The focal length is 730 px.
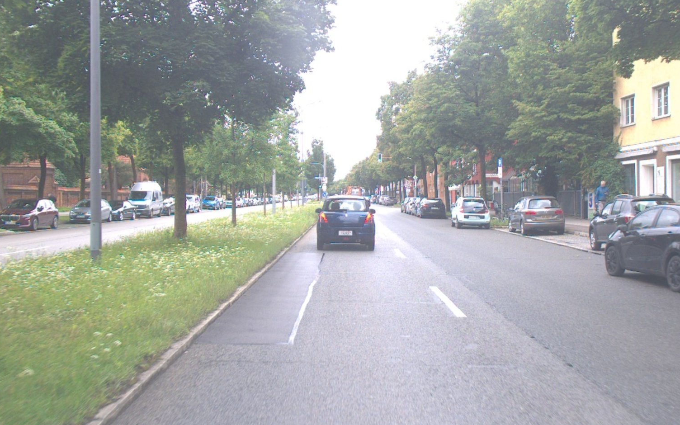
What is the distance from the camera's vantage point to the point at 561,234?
28976 millimetres

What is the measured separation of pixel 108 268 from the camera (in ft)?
37.2

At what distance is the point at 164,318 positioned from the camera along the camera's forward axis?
24.6 feet

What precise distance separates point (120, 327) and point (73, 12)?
9597 mm

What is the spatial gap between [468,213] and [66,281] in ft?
91.6

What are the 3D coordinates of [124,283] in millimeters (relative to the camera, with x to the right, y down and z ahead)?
(-2638, 826, 9053)

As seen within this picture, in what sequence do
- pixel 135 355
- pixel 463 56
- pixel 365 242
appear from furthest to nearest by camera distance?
pixel 463 56
pixel 365 242
pixel 135 355

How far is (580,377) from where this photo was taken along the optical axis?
6189 millimetres

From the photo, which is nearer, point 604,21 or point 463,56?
point 604,21

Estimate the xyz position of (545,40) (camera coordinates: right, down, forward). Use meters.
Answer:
(11.11, -8.84, 38.98)

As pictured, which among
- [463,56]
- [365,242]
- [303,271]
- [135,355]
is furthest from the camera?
[463,56]

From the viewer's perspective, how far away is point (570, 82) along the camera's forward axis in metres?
37.8

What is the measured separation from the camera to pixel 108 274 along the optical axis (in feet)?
34.8

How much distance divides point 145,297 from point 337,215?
12315mm

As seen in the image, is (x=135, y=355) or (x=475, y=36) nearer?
(x=135, y=355)

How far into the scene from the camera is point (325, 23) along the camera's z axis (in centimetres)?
1683

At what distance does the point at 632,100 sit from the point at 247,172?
775 inches

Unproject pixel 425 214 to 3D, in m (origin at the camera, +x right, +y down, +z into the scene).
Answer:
(6.25, 0.14, 53.19)

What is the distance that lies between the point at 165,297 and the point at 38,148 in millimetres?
35778

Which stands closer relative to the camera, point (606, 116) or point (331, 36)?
point (331, 36)

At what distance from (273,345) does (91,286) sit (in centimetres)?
324

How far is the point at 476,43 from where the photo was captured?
41833mm

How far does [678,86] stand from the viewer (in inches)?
1176
